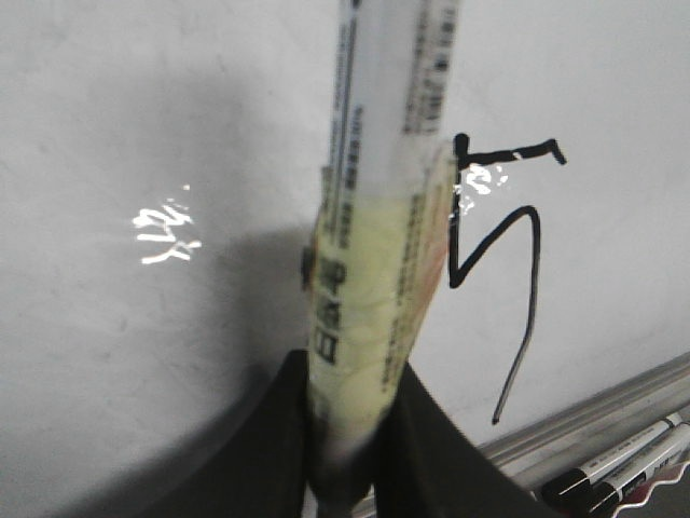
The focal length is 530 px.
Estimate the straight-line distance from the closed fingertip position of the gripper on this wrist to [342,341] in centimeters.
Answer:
4.7

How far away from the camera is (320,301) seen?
0.238ft

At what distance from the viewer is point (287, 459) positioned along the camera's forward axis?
0.073 meters

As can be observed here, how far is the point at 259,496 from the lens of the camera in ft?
0.208

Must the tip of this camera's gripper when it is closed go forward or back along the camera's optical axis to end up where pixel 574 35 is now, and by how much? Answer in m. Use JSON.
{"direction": "forward", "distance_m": 0.026}

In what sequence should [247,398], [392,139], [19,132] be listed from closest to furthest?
[392,139] < [19,132] < [247,398]

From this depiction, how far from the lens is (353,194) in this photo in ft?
0.211

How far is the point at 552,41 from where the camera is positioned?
0.453 feet

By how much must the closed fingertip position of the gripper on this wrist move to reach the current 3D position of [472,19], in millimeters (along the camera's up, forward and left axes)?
(83, 6, -29)

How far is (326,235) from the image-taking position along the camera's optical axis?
0.227 ft

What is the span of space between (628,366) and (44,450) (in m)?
0.193

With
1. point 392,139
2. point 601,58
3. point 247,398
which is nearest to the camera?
point 392,139

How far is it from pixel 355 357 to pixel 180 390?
1.83 inches

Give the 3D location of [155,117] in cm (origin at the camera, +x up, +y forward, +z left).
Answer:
(2.1, 9.3, 3.3)

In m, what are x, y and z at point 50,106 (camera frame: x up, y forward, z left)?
(0.021, 0.084, 0.046)

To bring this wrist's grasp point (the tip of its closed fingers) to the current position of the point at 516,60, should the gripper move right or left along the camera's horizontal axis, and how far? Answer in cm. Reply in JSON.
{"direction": "right", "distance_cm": 4.3}

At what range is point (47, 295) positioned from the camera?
0.288 feet

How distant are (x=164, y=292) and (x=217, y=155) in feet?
0.089

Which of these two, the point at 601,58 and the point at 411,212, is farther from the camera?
the point at 601,58

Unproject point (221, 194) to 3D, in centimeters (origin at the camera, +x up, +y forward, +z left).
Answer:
(0.8, 10.1, 2.4)

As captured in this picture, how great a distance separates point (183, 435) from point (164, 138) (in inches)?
2.27

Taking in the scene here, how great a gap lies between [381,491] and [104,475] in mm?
51

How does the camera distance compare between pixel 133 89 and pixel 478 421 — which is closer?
pixel 133 89

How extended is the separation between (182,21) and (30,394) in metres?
0.067

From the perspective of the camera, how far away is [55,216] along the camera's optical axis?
8.7 centimetres

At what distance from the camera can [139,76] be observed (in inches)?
3.54

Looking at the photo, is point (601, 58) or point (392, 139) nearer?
point (392, 139)
